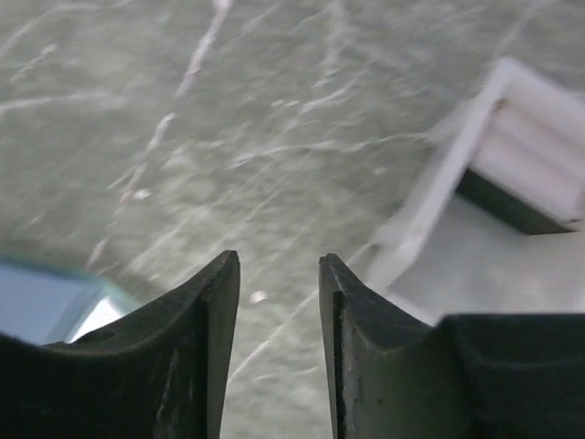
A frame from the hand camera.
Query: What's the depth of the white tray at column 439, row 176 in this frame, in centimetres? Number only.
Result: 23.9
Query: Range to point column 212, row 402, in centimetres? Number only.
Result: 10.8
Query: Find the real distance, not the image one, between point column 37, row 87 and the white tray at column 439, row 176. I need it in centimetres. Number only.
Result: 28.7
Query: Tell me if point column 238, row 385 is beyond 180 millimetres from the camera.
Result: Yep.
